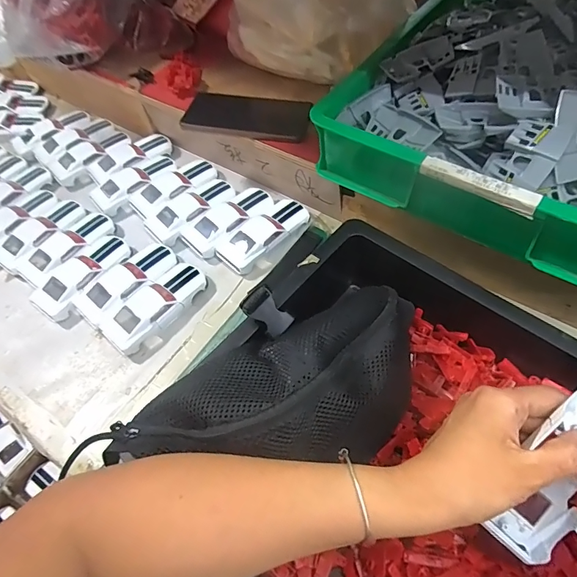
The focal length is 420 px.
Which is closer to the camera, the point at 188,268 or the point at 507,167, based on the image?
the point at 507,167

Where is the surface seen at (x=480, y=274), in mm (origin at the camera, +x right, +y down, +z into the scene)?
(224, -17, 486)

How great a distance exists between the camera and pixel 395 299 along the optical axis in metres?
0.390

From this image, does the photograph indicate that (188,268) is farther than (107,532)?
Yes

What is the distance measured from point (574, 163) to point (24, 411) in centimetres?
58.3

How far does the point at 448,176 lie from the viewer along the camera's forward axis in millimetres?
358

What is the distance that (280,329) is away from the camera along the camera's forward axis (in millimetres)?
362

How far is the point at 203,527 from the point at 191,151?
0.541 metres

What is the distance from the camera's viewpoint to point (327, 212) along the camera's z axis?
56.0 centimetres

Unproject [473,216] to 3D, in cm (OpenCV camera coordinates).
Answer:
(18.6, -7.3, 41.9)

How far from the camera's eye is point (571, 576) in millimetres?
299

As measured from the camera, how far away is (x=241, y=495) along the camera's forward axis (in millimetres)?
254

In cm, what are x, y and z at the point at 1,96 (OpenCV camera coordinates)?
(-49.1, -32.8, 71.1)

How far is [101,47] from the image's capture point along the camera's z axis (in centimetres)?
60.5

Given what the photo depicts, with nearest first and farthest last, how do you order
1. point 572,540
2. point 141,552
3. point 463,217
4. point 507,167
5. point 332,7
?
point 141,552 → point 572,540 → point 507,167 → point 463,217 → point 332,7

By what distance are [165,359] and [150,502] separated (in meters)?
0.232

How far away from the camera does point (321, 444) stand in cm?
32.5

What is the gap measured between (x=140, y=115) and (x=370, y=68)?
1.205 ft

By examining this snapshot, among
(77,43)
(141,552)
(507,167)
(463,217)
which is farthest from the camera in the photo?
(77,43)

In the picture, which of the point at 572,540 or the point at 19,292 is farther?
the point at 19,292

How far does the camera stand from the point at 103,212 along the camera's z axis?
1.887 feet

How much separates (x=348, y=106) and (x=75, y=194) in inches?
16.50

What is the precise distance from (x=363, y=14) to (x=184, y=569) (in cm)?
57.3
